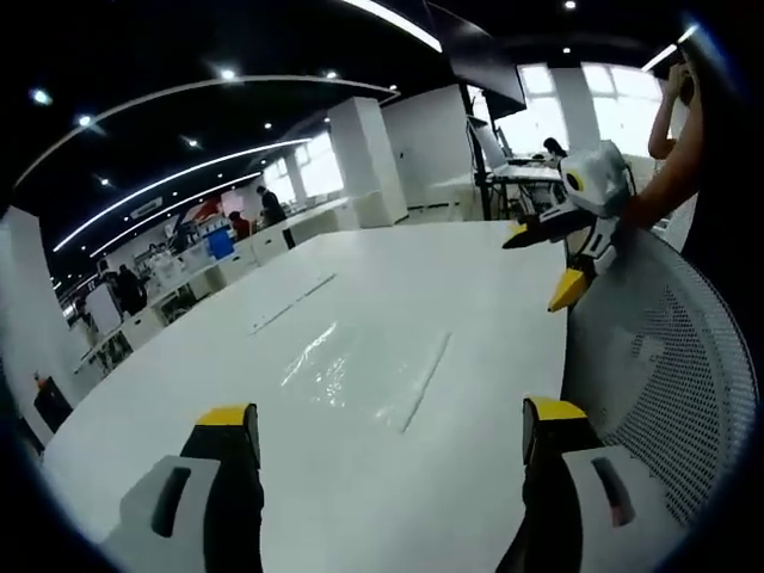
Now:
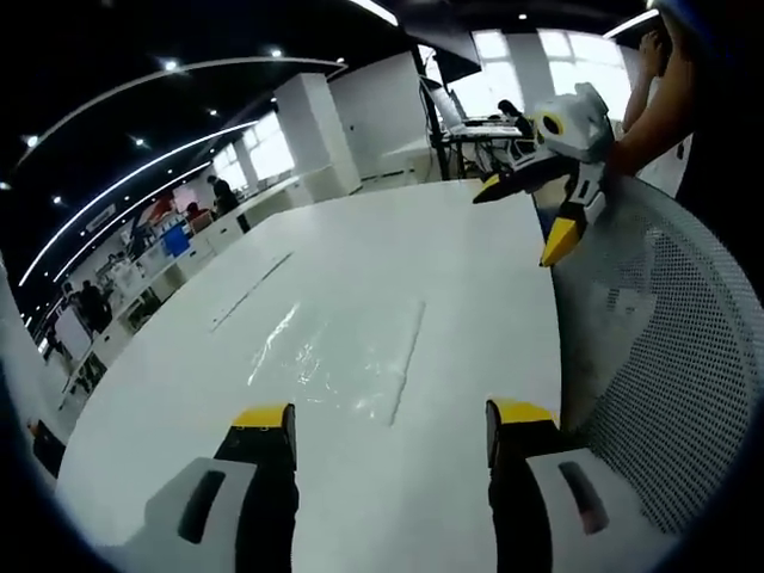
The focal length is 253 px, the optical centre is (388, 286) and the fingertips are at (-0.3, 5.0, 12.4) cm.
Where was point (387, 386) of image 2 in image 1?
[405, 400]
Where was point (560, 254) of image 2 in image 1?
[567, 301]
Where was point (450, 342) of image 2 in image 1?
[468, 369]
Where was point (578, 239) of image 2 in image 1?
[586, 288]
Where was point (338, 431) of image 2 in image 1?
[356, 434]
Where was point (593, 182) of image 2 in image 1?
[606, 235]
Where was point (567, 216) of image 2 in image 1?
[576, 267]
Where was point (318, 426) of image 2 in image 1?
[338, 428]
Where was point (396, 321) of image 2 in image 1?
[423, 347]
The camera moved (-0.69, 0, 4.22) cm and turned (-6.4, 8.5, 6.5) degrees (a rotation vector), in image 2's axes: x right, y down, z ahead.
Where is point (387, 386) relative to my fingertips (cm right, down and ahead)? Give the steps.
Match in image 1: (405, 400)
Lens distortion: too large to triangulate
Depth by eye ≈ 24.3 cm
Right of the camera ≈ -0.1 cm
Down from the camera ≈ 10.2 cm
From the fingertips = (right, down, depth) − fingertips = (-0.1, 10.2, 24.3) − (-0.3, 5.0, 12.4) = (0.2, 5.2, 11.9) cm
Between the fingers? no
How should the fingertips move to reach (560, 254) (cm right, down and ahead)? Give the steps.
Match in image 1: (567, 301)
Lens distortion: too large to triangulate
Depth by eye ≈ 18.7 cm
Right of the camera ≈ 15.4 cm
Down from the camera ≈ -2.8 cm
From the fingertips = (right, down, depth) − fingertips = (15.4, -2.8, 18.7) − (-0.3, 5.0, 12.4) = (15.7, -7.8, 6.3) cm
Between the fingers? no
